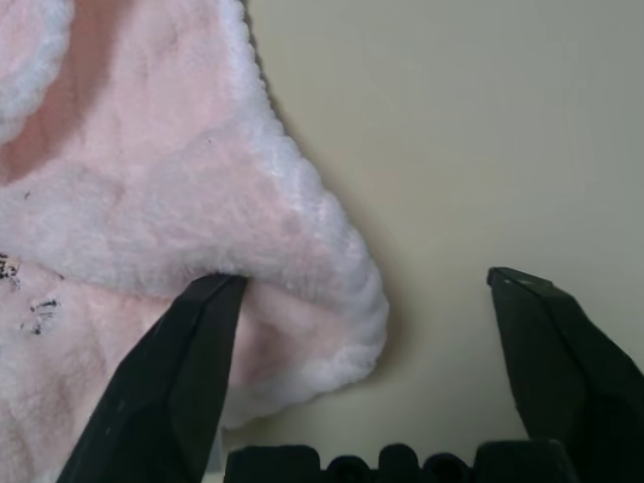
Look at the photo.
distance camera to the point at column 634, row 311: 152 mm
the point at column 41, row 34 distance from lens: 153 mm
the point at column 261, row 22 distance from viewpoint: 181 mm
the point at column 536, row 342 observed depth: 97 mm
